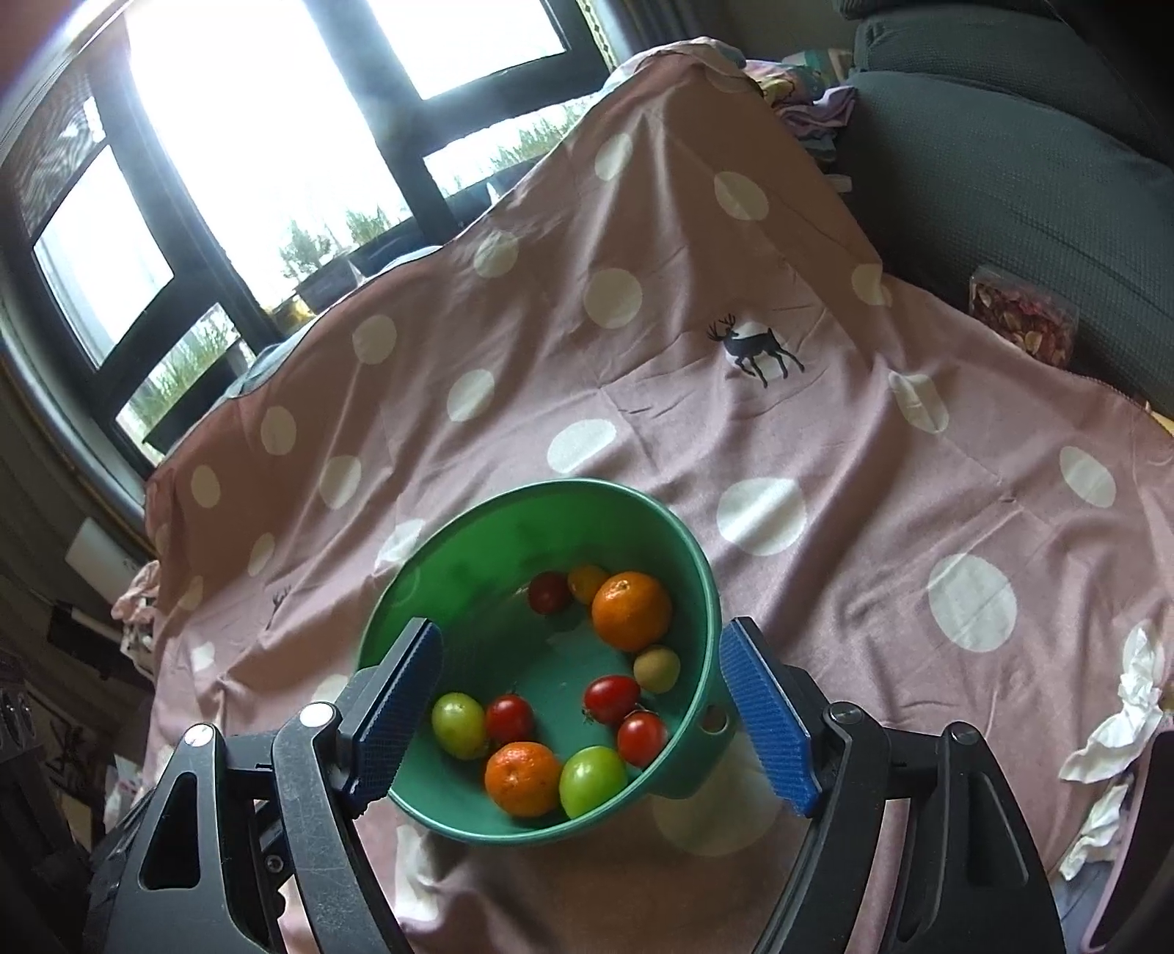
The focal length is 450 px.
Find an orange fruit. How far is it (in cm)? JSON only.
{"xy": [629, 607], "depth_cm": 23.9}
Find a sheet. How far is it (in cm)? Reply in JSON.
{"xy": [939, 518], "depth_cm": 23.9}
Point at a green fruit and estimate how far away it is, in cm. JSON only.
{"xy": [593, 776], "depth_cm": 18.7}
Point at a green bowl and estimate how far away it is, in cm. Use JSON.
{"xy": [467, 577], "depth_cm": 30.0}
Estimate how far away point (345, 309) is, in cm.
52.6
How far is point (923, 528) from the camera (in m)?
0.240
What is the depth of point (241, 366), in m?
1.009
